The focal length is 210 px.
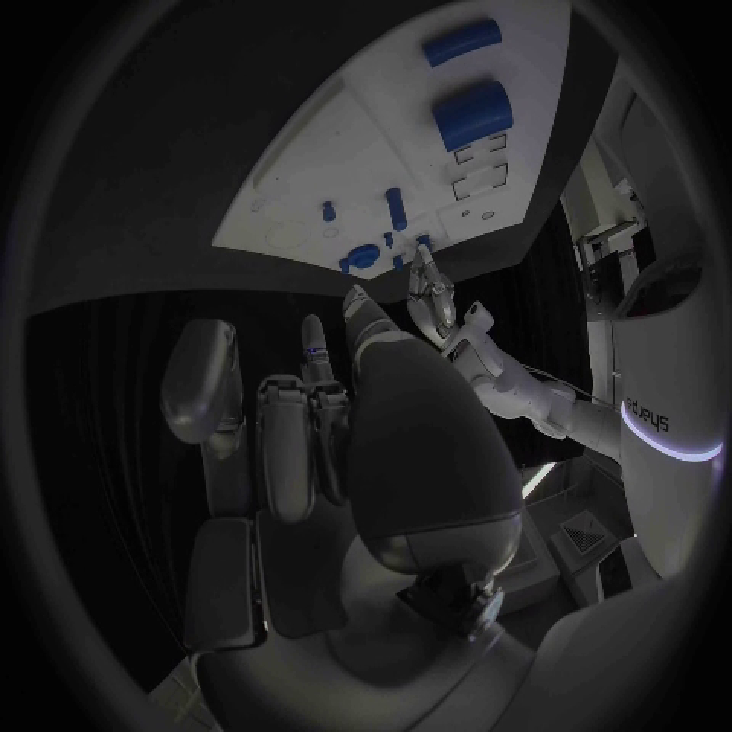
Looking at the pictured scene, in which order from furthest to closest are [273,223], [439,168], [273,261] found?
[273,261], [273,223], [439,168]

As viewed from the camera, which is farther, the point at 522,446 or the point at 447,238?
the point at 522,446

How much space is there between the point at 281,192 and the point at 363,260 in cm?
21.5

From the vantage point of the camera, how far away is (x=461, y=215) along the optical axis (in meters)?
0.27

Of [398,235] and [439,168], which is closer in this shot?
[439,168]

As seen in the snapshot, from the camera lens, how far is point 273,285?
410 millimetres

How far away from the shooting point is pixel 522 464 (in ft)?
3.49

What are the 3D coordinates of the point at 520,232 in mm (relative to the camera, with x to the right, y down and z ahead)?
(369, -245, 349)

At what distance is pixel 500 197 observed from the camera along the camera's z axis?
8.75 inches

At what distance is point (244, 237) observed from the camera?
0.731 ft

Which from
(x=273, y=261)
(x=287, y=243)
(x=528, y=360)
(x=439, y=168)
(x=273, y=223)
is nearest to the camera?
(x=439, y=168)

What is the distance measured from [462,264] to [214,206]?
604mm

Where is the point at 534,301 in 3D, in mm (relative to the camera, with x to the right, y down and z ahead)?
(1122, -330, 1018)

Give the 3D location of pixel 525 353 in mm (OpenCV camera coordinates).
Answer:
(1050, -60, 1060)

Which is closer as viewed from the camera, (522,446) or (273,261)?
(273,261)

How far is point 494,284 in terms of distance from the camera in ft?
3.58

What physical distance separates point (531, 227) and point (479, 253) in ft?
0.51

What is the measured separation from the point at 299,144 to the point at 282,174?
31 millimetres

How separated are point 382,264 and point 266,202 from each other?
0.31 metres

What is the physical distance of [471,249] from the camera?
432 mm

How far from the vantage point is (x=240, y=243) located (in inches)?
9.11

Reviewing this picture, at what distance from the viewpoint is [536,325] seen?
1.02 metres

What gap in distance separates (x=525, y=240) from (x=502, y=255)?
0.10 metres
